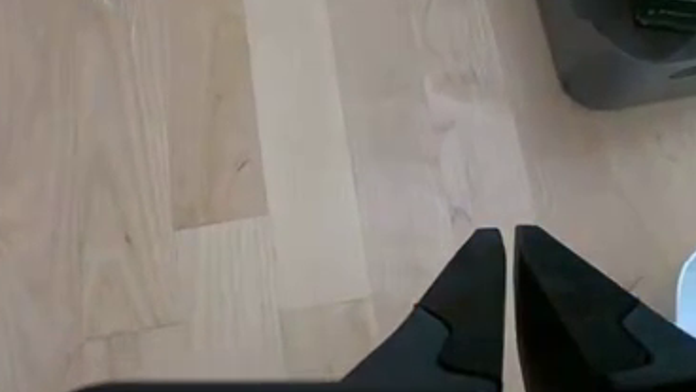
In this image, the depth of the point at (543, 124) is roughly 33 cm.
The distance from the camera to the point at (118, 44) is 36 cm.
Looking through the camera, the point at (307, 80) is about 35 cm away.
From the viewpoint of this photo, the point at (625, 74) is 28 cm away.
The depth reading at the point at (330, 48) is 35 cm.
